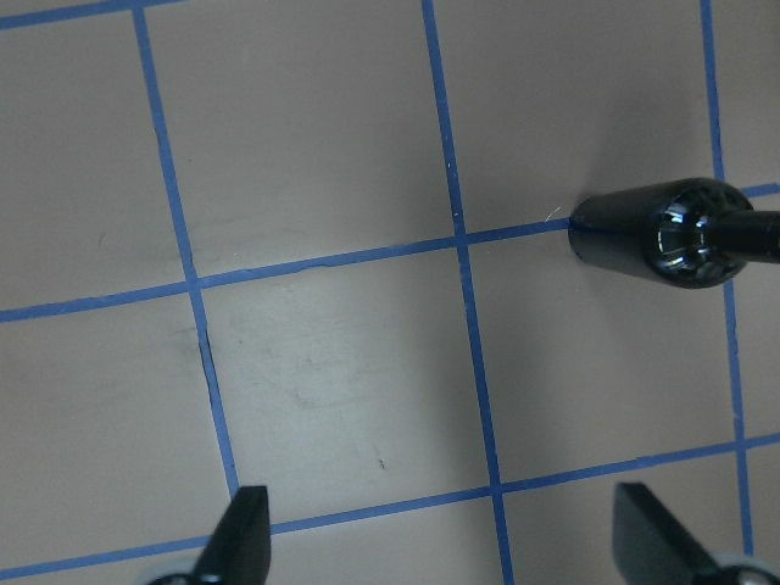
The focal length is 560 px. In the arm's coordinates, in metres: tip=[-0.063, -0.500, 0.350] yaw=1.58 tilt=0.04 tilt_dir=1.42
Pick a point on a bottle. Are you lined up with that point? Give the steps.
Bottle: pixel (689, 232)
Going straight down, the gripper lands at: (392, 314)
Error right in the image ≈ 0.176 m
Error up in the image ≈ 0.072 m
Image right, in the arm's axes = (cos(yaw), sin(yaw)) = (cos(1.58), sin(1.58)) = (-0.009, 1.000)
Image up, in the arm's axes = (-sin(yaw), cos(yaw)) = (-1.000, -0.009)
Move = error right × image right + error up × image up = 0.176 × (-0.009, 1.000) + 0.072 × (-1.000, -0.009) = (-0.074, 0.175) m
Target = tip + move = (-0.063, -0.500) + (-0.074, 0.175) = (-0.137, -0.325) m
Distance to move = √((-0.074)² + 0.175²) = 0.190 m
Lined up (within 0.02 m)? 0.190 ≥ 0.02, so no
